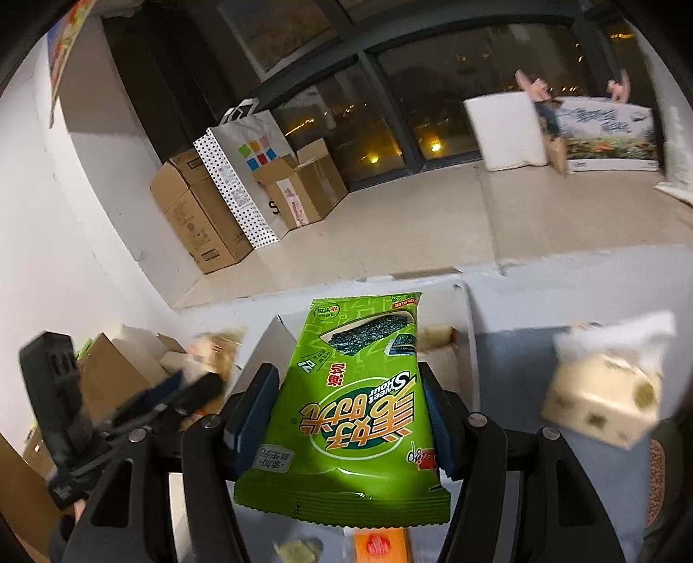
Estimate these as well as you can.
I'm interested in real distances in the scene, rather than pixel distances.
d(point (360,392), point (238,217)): 29.8 in.
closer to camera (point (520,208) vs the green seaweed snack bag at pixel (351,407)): The green seaweed snack bag at pixel (351,407).
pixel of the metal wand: Not in this picture.
